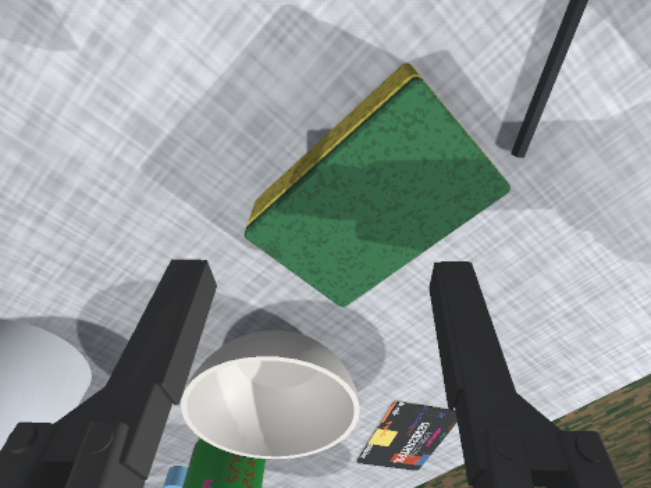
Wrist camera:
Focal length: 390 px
(1) Should the TCP slide left or right to align with the mug?
Solution: left
(2) How far does the hand need to go straight ahead to be even with the mug (cm)?
Solution: 1.1 centimetres
(3) How far left/right must the TCP travel to sit in line with the card (cm)?
Solution: right 5.2 centimetres
(4) How far must I translate sideways so my jaws align with the sponge (cm)?
Solution: right 1.8 centimetres
